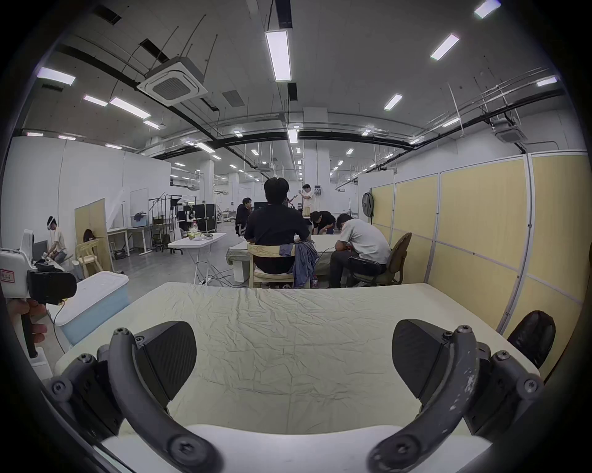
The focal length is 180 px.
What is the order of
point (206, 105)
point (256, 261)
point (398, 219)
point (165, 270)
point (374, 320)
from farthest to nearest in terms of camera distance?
point (206, 105) → point (165, 270) → point (398, 219) → point (256, 261) → point (374, 320)

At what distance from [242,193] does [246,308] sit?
7.821m

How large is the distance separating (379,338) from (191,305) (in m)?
0.974

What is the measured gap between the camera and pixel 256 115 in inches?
234.55

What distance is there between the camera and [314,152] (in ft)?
20.670

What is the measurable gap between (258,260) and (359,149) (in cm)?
772.5

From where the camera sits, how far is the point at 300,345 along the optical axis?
23.72 inches

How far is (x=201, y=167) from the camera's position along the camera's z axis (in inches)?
271.05

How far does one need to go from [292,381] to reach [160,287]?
3.682ft

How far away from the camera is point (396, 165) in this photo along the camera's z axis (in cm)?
776.3

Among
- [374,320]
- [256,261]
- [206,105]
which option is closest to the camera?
[374,320]

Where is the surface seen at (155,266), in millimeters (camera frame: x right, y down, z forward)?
(-2859, 596, 2773)

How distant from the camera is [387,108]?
201.12 inches

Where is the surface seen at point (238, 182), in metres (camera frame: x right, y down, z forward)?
(-2.706, -2.553, 7.656)

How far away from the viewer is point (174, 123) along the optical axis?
512.9cm

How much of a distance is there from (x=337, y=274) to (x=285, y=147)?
696.1 cm

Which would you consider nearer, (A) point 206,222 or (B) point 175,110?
(B) point 175,110

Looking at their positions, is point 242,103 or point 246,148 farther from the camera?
point 246,148

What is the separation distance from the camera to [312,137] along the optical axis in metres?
5.690

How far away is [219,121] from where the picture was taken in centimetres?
599.4

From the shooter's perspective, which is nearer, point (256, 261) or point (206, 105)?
point (256, 261)

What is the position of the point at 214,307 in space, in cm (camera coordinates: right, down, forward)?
(-45.0, 38.9, 84.6)

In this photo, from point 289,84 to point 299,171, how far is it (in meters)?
3.875
